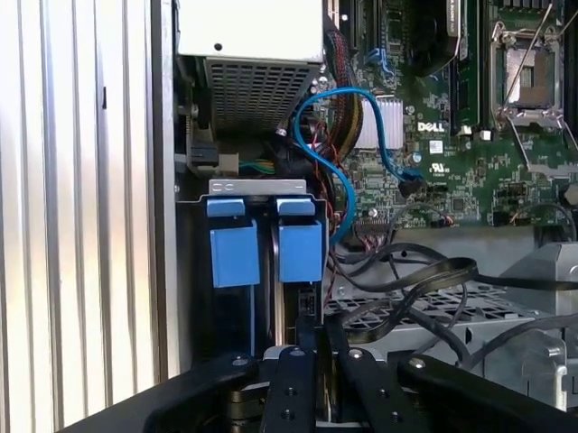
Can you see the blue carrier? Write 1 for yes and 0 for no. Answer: 1
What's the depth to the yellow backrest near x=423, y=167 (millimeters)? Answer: can't see any yellow backrest
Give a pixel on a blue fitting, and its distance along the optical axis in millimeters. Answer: x=235, y=252, 160 mm
